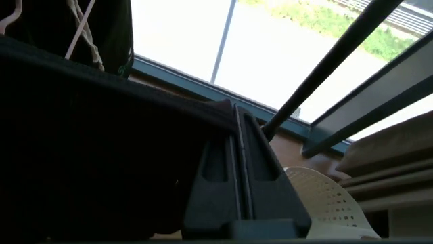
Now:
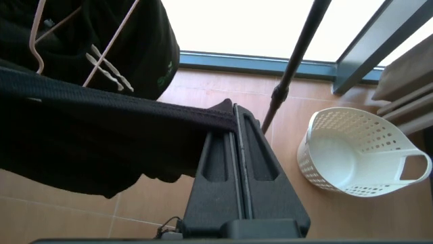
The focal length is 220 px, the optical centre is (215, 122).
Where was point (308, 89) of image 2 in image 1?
[279, 144]
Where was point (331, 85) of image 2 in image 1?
[301, 146]
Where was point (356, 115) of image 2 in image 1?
[321, 181]
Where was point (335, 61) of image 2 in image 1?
[309, 124]
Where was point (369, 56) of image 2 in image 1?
[343, 128]
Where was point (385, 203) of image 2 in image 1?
out of view
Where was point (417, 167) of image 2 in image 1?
out of view
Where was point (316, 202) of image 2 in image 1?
out of view
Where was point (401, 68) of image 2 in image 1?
[367, 147]
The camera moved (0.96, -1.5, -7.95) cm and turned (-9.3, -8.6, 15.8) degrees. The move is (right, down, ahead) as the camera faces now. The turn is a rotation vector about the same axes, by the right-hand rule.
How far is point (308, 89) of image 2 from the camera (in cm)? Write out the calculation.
In image 1: (279, 144)
Lens distortion: small
Corrected for the turn = (279, 144) rotated by (9.3, 8.6, -15.8) degrees = (316, 85)
Disparity in x = 316 − 308 = 8 px, too small to triangulate
Depth ≈ 131.9 cm
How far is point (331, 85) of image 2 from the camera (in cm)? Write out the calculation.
In image 1: (301, 146)
Lens distortion: small
Corrected for the turn = (301, 146) rotated by (9.3, 8.6, -15.8) degrees = (340, 80)
Disparity in x = 340 − 331 = 9 px, too small to triangulate
Depth ≈ 132.2 cm
